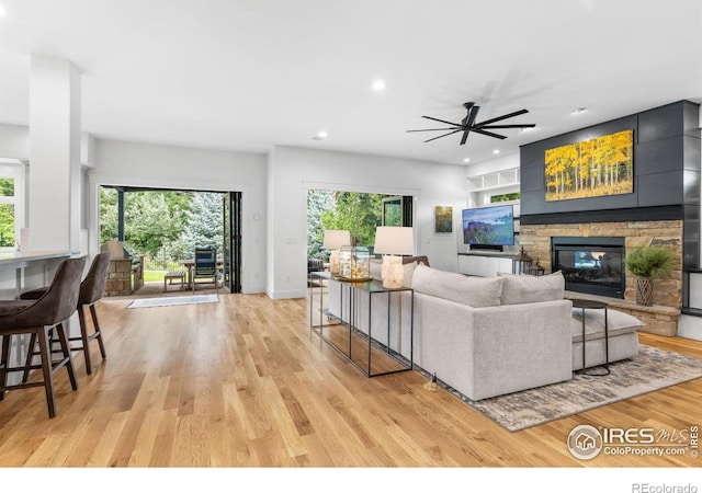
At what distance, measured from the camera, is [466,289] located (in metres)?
2.52

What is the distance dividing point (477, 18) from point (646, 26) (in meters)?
1.37

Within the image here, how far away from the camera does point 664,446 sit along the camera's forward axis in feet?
6.25

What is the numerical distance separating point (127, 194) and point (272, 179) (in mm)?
8770

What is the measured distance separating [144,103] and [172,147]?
210 cm

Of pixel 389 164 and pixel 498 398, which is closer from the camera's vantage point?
pixel 498 398

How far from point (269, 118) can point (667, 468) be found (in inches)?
202

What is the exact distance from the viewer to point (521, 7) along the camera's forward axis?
2.62m

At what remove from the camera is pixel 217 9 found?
2.66m

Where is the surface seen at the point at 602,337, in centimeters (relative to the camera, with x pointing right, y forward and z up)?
(207, 300, -75)

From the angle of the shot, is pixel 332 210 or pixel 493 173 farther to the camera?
pixel 332 210

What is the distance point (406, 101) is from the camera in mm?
4434

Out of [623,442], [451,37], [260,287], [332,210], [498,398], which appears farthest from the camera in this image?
[332,210]

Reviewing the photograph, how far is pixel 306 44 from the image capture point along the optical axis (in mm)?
3141

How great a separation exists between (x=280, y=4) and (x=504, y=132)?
170 inches

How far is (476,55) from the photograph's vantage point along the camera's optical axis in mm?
3312

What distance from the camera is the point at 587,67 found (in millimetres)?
3561

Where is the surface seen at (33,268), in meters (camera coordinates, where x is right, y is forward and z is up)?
(-2.60, 2.99, -0.18)

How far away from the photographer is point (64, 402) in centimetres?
239

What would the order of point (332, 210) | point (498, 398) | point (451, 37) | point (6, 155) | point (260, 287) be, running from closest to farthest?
point (498, 398), point (451, 37), point (6, 155), point (260, 287), point (332, 210)

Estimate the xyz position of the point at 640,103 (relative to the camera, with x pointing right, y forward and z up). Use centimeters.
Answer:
(354, 447, 175)

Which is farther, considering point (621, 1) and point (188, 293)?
point (188, 293)

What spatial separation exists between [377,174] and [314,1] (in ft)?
16.2
